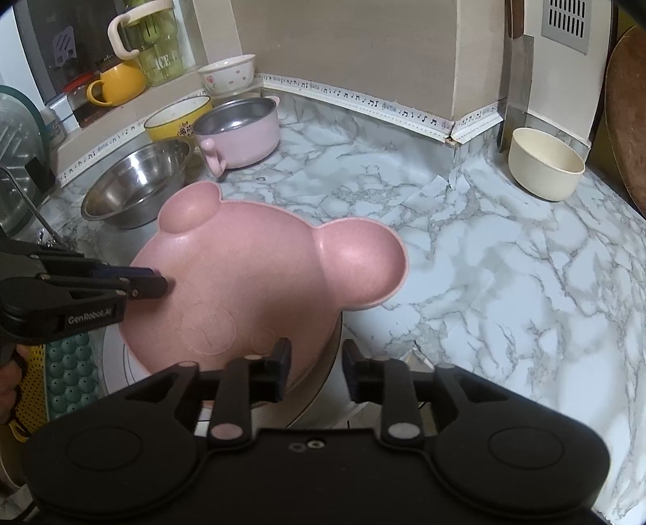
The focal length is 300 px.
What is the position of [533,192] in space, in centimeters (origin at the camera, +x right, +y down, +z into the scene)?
(27.7, -10.4, 30.1)

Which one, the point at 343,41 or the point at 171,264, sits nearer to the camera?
the point at 171,264

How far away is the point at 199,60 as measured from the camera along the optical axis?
1.657 feet

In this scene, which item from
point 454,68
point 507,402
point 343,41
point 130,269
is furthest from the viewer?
point 343,41

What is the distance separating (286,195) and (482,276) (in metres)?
0.234

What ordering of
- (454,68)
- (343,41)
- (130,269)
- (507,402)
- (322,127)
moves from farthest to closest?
(322,127) → (343,41) → (454,68) → (130,269) → (507,402)

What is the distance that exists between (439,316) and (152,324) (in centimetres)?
23.0

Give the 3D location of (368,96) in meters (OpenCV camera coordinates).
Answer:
(0.073, -0.243, 0.359)

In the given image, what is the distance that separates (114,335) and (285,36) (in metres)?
0.499

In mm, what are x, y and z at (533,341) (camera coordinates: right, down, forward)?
(182, 56, 200)

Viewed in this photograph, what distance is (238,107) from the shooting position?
41.4cm

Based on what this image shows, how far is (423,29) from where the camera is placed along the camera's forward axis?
0.227 metres

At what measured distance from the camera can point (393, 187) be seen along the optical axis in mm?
336

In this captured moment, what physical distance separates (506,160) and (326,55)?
30.7 centimetres

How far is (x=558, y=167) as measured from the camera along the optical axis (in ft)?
1.015

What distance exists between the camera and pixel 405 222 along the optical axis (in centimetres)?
29.8

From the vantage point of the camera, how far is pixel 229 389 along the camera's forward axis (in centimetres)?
7.4

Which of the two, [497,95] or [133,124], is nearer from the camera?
[497,95]

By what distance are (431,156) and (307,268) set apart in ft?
0.747

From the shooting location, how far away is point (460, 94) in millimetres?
265

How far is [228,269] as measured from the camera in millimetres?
240

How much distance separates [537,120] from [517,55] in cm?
13.9

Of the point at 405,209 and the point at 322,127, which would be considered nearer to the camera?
the point at 405,209
